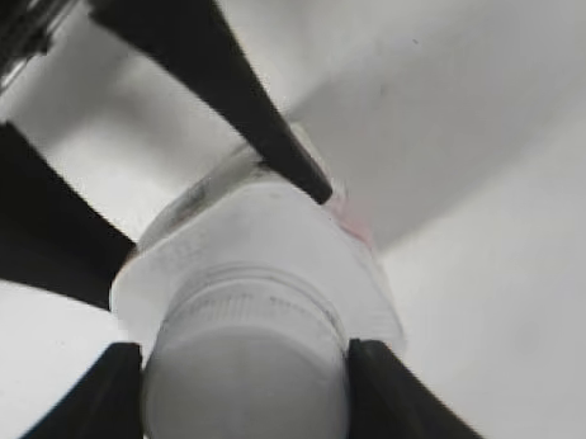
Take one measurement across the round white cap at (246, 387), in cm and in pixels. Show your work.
Real size ~ 3.6 cm
Opposite edges: (143, 387), (346, 387)
Size in the image = 346 - 143 = 203 px
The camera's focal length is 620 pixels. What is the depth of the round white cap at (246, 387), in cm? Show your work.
Distance from the camera = focal length * real size / size in the image = 620 * 3.6 / 203 = 11.0 cm
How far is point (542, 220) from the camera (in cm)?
21.2
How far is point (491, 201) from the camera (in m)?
0.213
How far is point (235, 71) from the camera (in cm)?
13.2
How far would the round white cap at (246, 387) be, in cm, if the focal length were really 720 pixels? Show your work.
Distance from the camera = focal length * real size / size in the image = 720 * 3.6 / 203 = 12.8 cm
